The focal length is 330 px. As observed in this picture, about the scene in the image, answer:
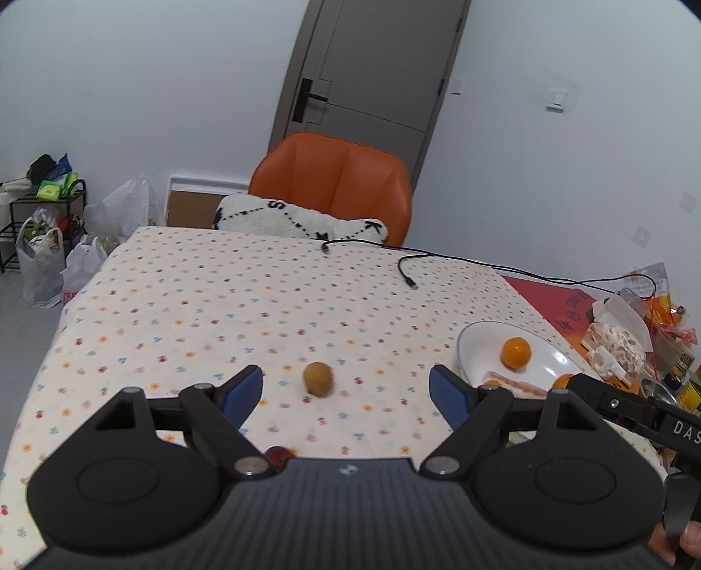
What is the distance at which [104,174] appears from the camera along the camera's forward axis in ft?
4.140

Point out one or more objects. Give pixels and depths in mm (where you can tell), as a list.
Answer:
- small red fruit (277,456)
- white plate (471,347): 339 mm
- orange chair (333,184): 944 mm
- tissue pack (618,342): 425 mm
- brown kiwi (319,378): 258 mm
- white cushion (298,219): 845 mm

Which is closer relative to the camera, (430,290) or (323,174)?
(430,290)

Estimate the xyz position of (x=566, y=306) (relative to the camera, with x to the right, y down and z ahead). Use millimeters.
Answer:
(519, 30, 655)

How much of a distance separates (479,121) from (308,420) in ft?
5.170

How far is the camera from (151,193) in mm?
1279

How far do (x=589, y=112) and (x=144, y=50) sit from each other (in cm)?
192.4

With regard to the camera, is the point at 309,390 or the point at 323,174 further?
the point at 323,174

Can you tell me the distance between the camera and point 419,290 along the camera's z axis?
494mm

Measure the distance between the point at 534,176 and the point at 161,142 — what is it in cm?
169.5

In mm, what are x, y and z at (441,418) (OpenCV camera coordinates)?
(84, 113, 273)

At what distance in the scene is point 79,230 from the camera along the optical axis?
122.4cm

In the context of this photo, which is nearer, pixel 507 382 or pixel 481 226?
pixel 507 382

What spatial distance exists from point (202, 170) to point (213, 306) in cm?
143.4

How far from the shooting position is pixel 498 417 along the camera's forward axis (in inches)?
3.10

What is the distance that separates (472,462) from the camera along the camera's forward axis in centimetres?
6.1

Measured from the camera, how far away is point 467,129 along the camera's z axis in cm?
141.4

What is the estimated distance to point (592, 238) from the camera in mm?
830
